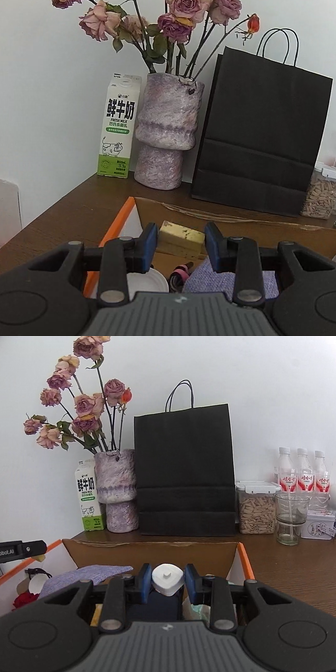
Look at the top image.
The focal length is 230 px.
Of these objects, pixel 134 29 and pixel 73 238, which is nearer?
pixel 73 238

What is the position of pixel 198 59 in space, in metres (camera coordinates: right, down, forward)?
(0.068, -0.256, 0.505)

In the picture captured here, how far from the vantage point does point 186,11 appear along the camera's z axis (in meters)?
0.321

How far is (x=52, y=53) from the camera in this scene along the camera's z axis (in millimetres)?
565

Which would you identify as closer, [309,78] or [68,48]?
[309,78]

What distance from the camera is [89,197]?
411 millimetres

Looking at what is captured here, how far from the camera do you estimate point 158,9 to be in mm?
501

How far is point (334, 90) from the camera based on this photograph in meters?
0.488

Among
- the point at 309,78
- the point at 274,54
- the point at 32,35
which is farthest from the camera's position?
the point at 32,35

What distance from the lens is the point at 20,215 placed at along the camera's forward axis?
28.40 inches

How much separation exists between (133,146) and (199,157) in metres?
0.154

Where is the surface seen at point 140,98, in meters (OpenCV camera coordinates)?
(-0.061, -0.153, 0.502)

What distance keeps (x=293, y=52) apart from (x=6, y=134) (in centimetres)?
89.9

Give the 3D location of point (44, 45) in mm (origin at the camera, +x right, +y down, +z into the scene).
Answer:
(-375, -365, 561)

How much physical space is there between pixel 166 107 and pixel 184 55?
0.352 ft

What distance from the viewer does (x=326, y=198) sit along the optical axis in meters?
0.460

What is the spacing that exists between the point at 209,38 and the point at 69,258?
21.75 inches

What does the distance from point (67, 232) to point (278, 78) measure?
476 mm

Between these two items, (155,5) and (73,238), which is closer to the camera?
(73,238)

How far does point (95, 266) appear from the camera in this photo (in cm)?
9.2

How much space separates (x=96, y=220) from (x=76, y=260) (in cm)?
27.5

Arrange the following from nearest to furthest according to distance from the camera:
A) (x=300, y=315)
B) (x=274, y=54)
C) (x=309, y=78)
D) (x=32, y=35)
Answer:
(x=300, y=315)
(x=309, y=78)
(x=274, y=54)
(x=32, y=35)

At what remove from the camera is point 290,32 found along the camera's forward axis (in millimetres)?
470
